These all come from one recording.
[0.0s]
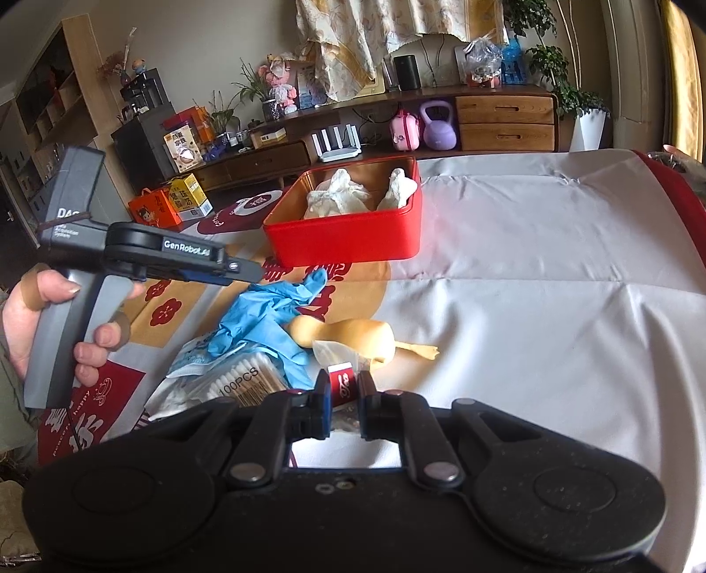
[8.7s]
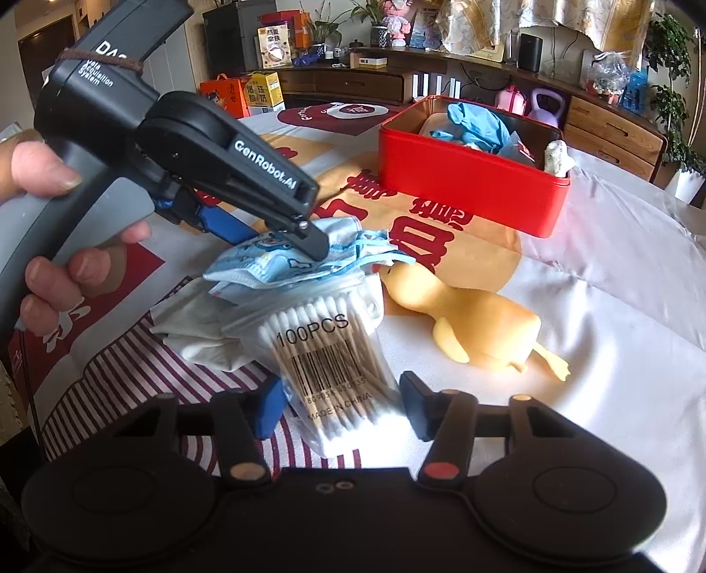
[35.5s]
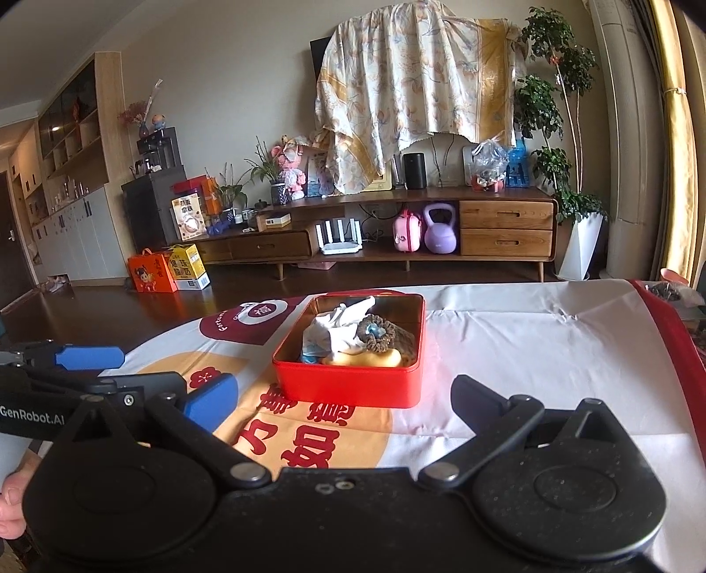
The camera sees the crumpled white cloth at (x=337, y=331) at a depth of 15.2 inches.
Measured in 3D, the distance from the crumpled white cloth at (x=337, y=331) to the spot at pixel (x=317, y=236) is 62.1 inches.
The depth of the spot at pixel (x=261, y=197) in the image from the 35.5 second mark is 84.5 inches.
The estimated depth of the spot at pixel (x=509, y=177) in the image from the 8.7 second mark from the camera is 9.2 inches.
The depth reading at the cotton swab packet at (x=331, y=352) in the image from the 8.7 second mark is 5.8 inches.
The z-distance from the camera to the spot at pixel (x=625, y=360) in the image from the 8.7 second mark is 6.5 inches.
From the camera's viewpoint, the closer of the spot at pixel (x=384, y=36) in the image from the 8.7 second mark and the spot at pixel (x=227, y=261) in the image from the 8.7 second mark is the spot at pixel (x=227, y=261) in the image from the 8.7 second mark.
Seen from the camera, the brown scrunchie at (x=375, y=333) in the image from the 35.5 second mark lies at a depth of 16.5 inches.
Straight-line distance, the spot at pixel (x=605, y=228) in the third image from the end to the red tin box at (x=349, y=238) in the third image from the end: 12.9 inches.
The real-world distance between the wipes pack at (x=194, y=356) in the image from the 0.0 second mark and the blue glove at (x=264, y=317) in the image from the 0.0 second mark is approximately 2.8 inches.
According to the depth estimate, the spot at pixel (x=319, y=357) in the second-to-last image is 5.7 inches from the camera.
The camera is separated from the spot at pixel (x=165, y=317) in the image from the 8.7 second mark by 7.9 inches.
